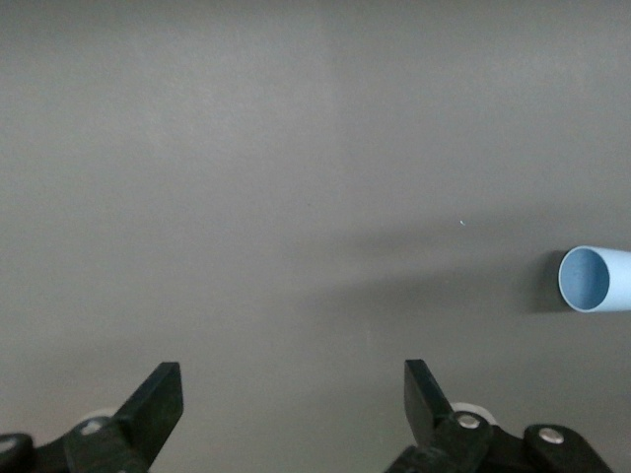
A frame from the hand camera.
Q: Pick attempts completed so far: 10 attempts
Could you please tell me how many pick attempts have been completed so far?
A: 10 attempts
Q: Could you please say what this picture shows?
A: It shows a light blue cup lying on a grey surface, seen from above a black two-fingered gripper.
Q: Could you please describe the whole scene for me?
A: A plain grey surface fills most of the view, with a light blue cup lying on its side at the right edge, its open end facing left. Two black gripper fingers with metal screws reach in from the bottom of the picture. Soft shadows fall across the surface to the left of the cup.
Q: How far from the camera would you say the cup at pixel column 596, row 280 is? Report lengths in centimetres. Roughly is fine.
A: 45
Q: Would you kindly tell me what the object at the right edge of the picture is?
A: A light blue cup
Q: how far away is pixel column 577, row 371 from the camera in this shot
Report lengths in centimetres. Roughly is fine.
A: 52
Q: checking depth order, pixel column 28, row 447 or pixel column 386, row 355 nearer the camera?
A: pixel column 28, row 447
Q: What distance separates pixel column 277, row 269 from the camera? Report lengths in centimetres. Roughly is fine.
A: 48
